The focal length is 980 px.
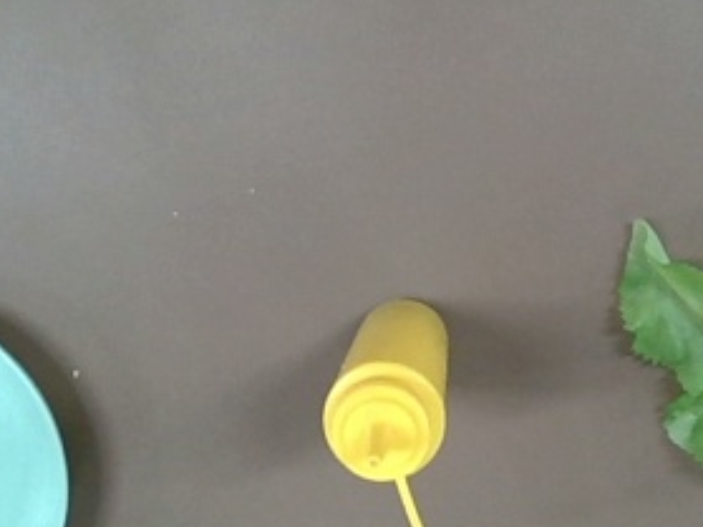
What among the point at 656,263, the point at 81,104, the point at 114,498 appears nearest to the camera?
the point at 656,263

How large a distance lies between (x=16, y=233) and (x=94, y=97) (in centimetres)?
8.6

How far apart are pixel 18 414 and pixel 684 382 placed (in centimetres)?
35.4

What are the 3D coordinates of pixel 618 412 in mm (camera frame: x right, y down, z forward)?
(141, 78, 511)

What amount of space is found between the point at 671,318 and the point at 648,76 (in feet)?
0.402

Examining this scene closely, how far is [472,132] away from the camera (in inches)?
19.46

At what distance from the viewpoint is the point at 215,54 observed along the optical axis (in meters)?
0.502

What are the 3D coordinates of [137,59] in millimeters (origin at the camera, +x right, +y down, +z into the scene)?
(-111, -106, 507)

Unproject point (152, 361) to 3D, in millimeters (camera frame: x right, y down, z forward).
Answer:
(-108, 53, 535)

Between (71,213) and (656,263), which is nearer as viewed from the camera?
(656,263)

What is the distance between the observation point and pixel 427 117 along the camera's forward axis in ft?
1.625

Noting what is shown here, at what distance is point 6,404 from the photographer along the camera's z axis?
53.7 cm

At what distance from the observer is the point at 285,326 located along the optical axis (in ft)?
1.715

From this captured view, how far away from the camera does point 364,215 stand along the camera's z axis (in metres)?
0.508

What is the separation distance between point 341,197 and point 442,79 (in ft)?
0.262

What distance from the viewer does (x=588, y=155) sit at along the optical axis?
1.606ft

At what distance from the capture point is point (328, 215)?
51.0 cm

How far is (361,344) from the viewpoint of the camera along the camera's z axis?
0.438 meters

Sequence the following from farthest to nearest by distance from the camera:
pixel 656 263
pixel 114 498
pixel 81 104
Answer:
pixel 114 498 → pixel 81 104 → pixel 656 263

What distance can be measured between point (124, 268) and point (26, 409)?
94 millimetres

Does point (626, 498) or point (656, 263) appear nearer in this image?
point (656, 263)

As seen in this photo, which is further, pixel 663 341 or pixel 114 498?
pixel 114 498

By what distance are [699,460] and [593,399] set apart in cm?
6.1
